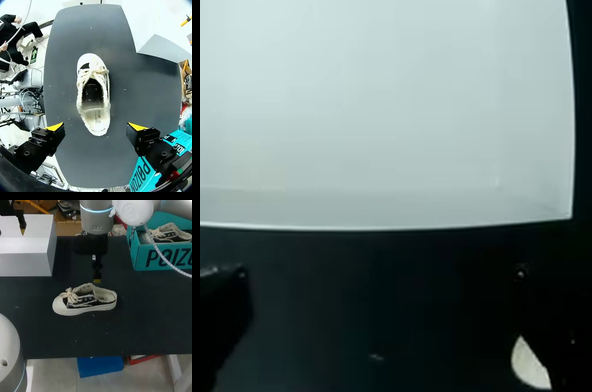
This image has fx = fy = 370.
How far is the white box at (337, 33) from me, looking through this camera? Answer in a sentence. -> The estimated depth of the white box at (337, 33) from the camera is 32.3 centimetres.
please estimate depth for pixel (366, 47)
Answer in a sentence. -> In camera coordinates, pixel (366, 47) has a depth of 32.6 centimetres.
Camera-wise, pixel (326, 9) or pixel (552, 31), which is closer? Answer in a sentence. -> In this photo, of pixel (326, 9) and pixel (552, 31), the one closer to the camera is pixel (552, 31).
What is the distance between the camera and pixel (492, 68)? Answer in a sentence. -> Seen from the camera, pixel (492, 68) lies at a depth of 33.6 centimetres.
